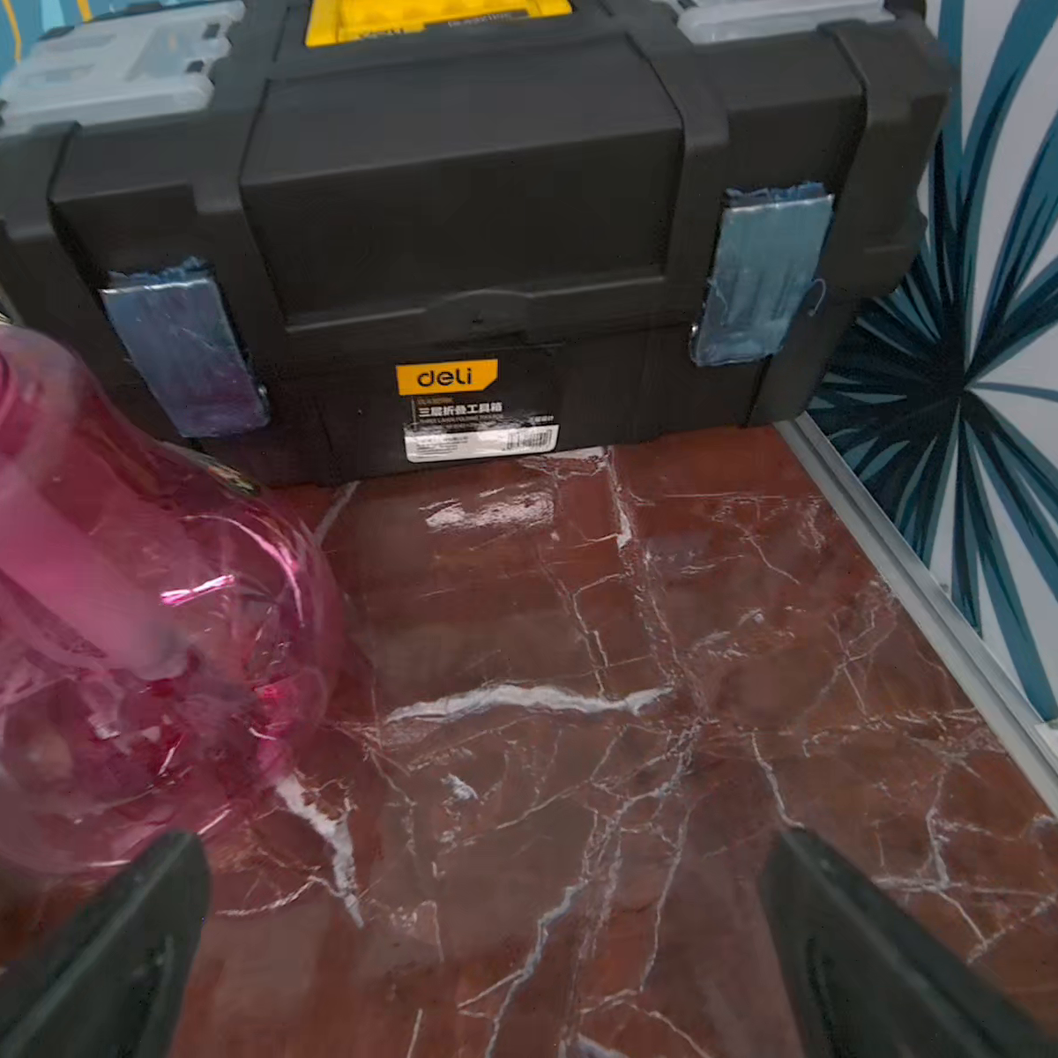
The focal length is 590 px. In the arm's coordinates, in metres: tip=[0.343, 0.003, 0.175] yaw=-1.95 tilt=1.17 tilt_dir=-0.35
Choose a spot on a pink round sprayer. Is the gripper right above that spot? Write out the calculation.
Pink round sprayer: pixel (64, 623)
Where the gripper would land: (517, 971)
Offset right in the picture ≈ -0.121 m
Offset up in the picture ≈ 0.064 m
Picture right, in the arm's axes = (cos(yaw), sin(yaw)) = (cos(-1.95), sin(-1.95)) = (-0.370, -0.929)
Picture up, in the arm's axes = (-sin(yaw), cos(yaw)) = (0.929, -0.370)
Move = offset right × picture right + offset up × picture up = -0.121 × (-0.370, -0.929) + 0.064 × (0.929, -0.370) = (0.104, 0.089) m
Goal = tip + move = (0.343, 0.003) + (0.104, 0.089) = (0.447, 0.092) m
Length of the move = √(0.104² + 0.089²) = 0.137 m
Lined up (within 0.02 m)? 0.137 ≥ 0.02, so no
